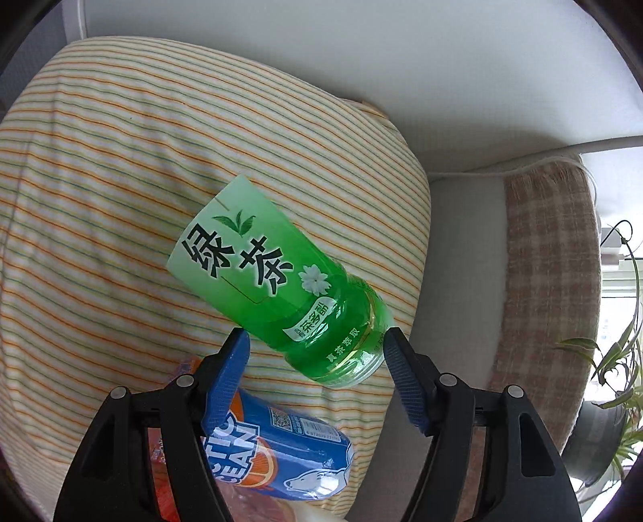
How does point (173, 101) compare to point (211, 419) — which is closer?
point (211, 419)

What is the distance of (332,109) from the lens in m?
0.187

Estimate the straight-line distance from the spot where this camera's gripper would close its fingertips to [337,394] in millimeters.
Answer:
85

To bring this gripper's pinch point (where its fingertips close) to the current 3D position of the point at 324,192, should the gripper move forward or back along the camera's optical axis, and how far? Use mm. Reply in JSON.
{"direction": "forward", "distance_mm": 51}

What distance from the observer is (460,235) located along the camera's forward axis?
30.3cm

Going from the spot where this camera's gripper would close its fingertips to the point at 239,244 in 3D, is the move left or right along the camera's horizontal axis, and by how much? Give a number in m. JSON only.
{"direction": "left", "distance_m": 0.033}

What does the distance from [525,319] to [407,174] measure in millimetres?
210

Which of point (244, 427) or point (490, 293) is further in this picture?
point (490, 293)

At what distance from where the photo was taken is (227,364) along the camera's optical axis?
0.272ft

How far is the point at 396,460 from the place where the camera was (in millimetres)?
265

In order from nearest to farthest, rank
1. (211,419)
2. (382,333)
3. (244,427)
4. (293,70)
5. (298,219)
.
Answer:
(211,419) → (244,427) → (382,333) → (298,219) → (293,70)

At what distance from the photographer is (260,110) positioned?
0.155 metres

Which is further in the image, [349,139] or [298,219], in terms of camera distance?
[349,139]

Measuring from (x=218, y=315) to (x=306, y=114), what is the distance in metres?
0.167

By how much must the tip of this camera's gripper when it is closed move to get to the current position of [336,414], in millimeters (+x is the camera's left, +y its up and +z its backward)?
(-15, -85, -49)

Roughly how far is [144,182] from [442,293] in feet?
1.141

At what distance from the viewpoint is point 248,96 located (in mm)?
151

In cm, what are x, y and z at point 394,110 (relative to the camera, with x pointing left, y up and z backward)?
(-9.7, 19.7, -25.4)

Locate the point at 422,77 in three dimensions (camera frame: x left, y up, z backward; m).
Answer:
(-0.113, 0.204, -0.189)

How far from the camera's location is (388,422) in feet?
0.981

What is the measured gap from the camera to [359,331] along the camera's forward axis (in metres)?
0.115

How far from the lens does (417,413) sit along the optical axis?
0.231 feet

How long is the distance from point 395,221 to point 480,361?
19.8 cm

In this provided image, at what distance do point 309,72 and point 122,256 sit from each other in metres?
0.267

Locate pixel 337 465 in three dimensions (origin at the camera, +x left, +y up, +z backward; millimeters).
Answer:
(-12, -119, -112)

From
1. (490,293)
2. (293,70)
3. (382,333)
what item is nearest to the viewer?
(382,333)

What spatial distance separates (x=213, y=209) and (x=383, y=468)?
0.400 meters
